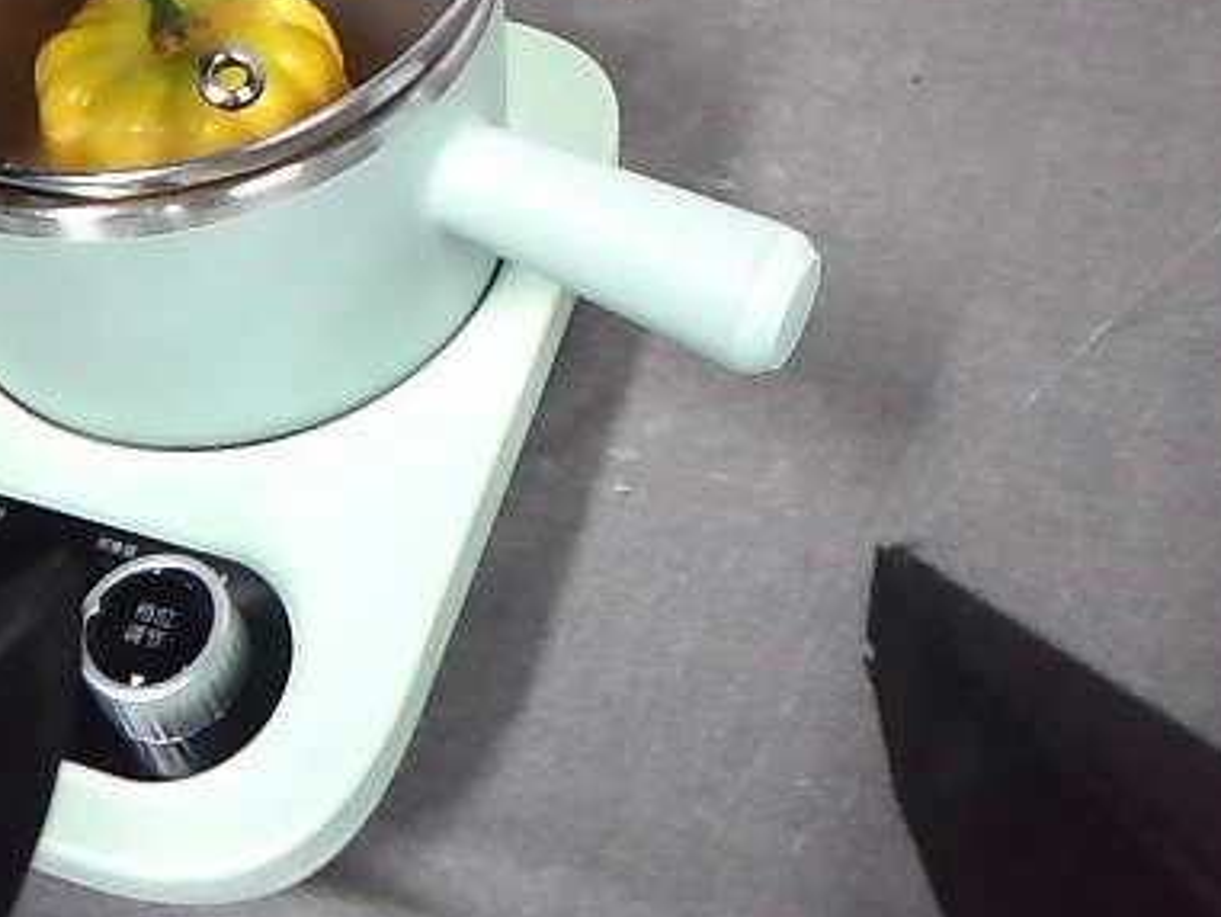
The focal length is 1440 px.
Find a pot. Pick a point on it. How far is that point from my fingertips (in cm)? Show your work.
Where the fingertips would meet: pixel (482, 601), depth: about 12.3 cm
Pot: pixel (222, 299), depth: about 30.3 cm
Ahead = object depth - fingertip depth = 30.3 - 12.3 = 18.0 cm
Right of the fingertips: about -5.3 cm
Down from the fingertips: about -2.0 cm
Total distance = sqrt(ahead^2 + right^2 + down^2) = sqrt(18.0^2 + (-5.3)^2 + (-2.0)^2) = 18.9 cm
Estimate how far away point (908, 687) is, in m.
0.110
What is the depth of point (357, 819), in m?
0.297
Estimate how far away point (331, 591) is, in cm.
31.9
